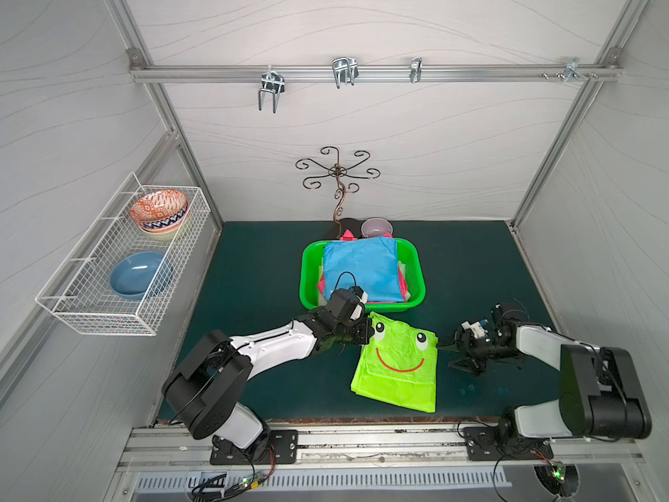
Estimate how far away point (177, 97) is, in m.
0.887
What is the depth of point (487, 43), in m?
0.794
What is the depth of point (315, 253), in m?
1.030
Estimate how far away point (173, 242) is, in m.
0.658
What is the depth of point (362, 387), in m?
0.812
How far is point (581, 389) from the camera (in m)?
0.452
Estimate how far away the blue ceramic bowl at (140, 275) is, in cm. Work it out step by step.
Actual size ≈ 13.5 cm
Endpoints: (109, 275), (171, 275)
Size in the image = 171 - 109 = 62 px
Focal length ≈ 310 px
Distance = focal length * actual size / size in the image = 310 * 13.5 / 62 = 67.5 cm
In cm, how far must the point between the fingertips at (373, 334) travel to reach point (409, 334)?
11.2
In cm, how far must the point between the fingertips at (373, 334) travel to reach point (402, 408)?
20.2
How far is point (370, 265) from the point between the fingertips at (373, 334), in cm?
22.3
